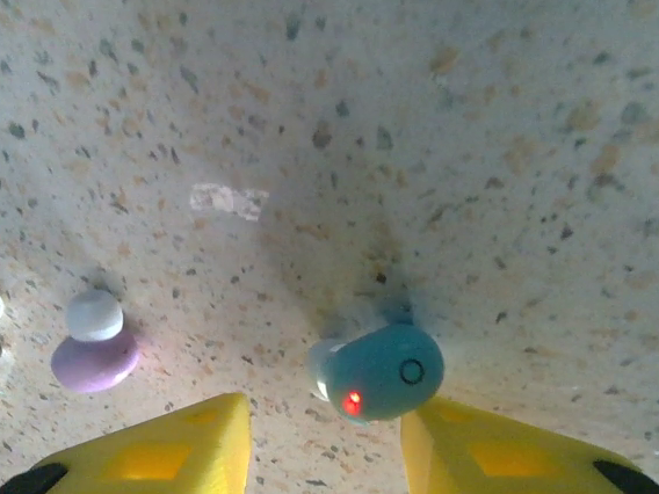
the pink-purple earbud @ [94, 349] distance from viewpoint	10cm
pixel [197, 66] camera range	7cm
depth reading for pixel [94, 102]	8cm
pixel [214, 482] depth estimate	7cm
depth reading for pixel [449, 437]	7cm
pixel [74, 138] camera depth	8cm
